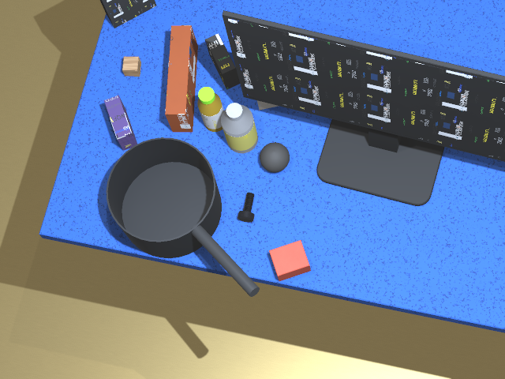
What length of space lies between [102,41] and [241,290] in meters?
0.96

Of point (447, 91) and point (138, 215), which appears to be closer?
point (447, 91)

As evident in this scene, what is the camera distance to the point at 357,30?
232.8 cm

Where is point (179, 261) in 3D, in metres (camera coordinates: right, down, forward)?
(-0.136, 0.135, 2.206)

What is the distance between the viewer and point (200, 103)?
2191mm

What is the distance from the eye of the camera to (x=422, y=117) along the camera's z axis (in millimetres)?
2005

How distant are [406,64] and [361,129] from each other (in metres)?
0.42

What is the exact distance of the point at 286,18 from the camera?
2353mm

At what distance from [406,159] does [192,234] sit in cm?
43.1

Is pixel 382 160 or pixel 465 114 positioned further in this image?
pixel 382 160

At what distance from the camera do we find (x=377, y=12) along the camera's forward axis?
7.668 feet

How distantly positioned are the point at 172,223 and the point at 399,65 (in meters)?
0.60

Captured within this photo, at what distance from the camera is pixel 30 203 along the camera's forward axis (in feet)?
10.66

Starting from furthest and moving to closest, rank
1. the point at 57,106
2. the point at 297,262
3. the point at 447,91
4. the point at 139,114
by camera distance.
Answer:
1. the point at 57,106
2. the point at 139,114
3. the point at 297,262
4. the point at 447,91

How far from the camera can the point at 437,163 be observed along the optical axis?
7.249 ft

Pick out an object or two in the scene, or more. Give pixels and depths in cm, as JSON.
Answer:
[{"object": "bottle", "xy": [210, 109], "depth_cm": 219.3}, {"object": "monitor", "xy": [372, 103], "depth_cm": 201.3}]

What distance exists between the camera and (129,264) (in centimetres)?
316.1

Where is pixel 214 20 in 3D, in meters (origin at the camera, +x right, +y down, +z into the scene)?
(-0.077, -0.339, 2.368)
